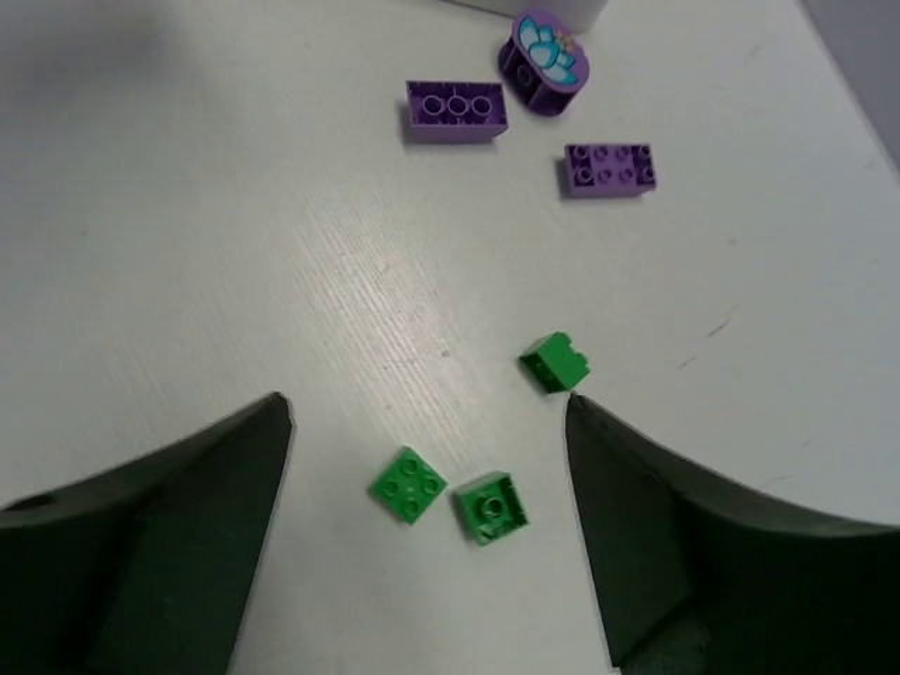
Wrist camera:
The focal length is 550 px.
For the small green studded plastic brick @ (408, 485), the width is 3.1 cm.
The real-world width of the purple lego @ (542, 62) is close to 5.6 cm.
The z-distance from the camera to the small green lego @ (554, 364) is 32.8 cm.
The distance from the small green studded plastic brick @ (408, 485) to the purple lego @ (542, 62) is 27.9 cm.
